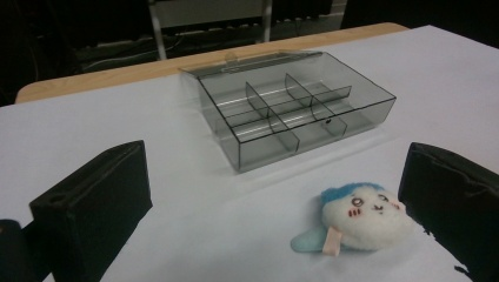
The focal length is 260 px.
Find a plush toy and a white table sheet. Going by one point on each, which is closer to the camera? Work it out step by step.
Plush toy: pixel (367, 223), depth ≈ 17.5 cm
White table sheet: pixel (215, 232), depth ≈ 20.0 cm
Compare the depths: 17.5 < 20.0
Closer: plush toy
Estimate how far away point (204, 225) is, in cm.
20.4
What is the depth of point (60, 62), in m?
1.339
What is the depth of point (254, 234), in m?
0.199
